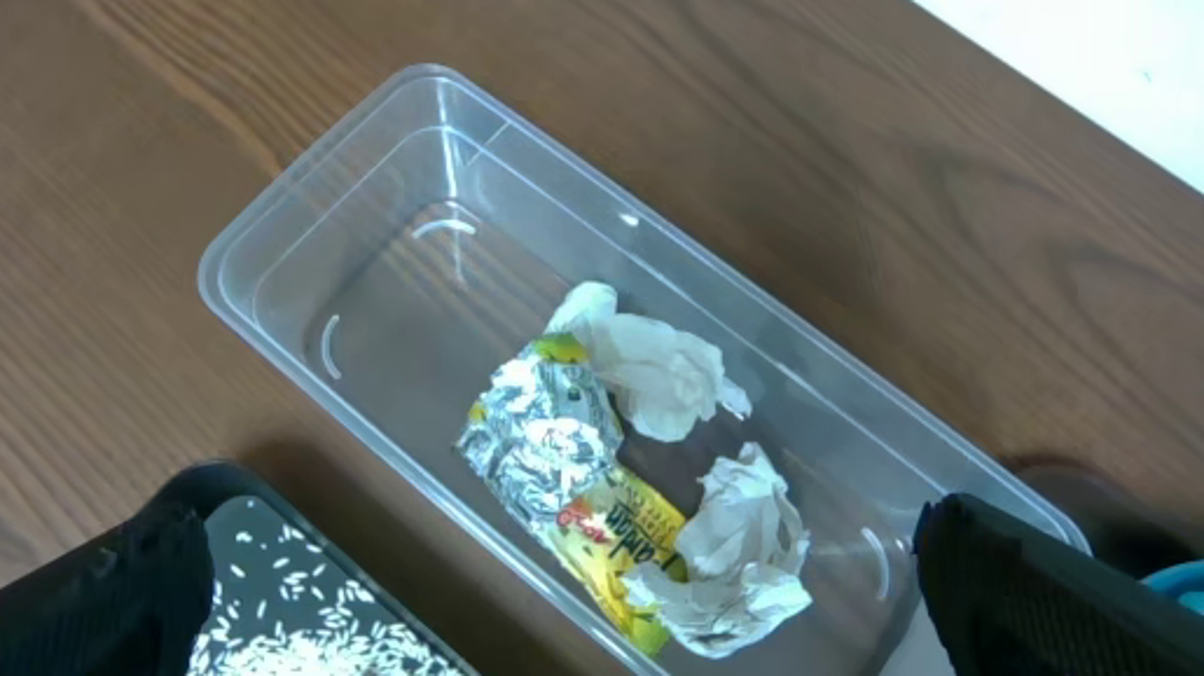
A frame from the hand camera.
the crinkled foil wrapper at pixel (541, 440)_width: 0.066 m.
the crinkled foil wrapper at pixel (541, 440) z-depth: 0.315 m.
